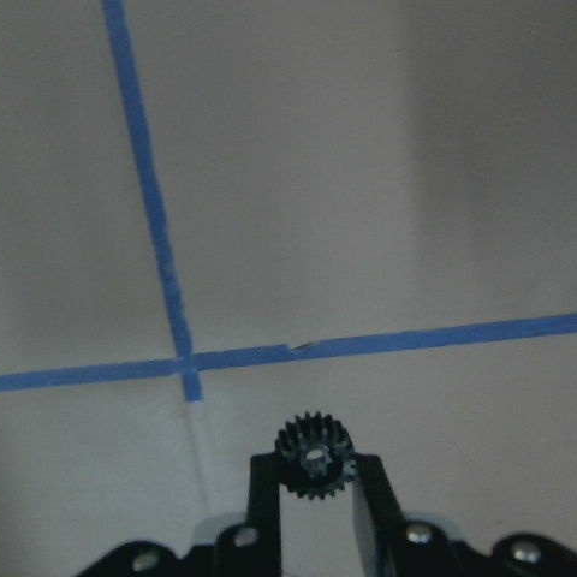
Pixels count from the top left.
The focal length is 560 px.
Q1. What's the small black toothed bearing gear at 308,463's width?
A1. About 2.1 centimetres, judging by the image.

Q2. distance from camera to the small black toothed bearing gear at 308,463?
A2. Close to 14.9 centimetres.

